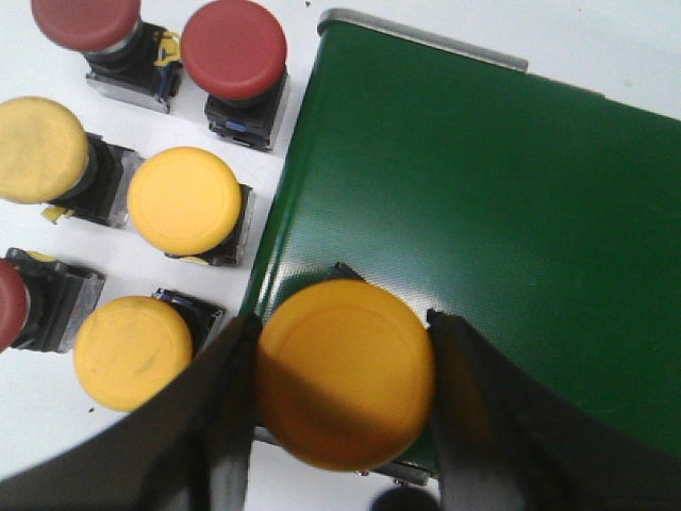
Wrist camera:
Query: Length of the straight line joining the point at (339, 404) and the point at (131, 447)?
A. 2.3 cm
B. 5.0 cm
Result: B
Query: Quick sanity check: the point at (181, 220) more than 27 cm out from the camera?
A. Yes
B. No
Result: B
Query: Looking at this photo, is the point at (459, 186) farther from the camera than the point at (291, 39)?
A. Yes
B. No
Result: B
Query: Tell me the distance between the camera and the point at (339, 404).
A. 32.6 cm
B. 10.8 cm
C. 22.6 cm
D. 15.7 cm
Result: B
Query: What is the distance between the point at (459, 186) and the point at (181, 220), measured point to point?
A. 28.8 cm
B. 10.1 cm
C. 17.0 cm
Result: B
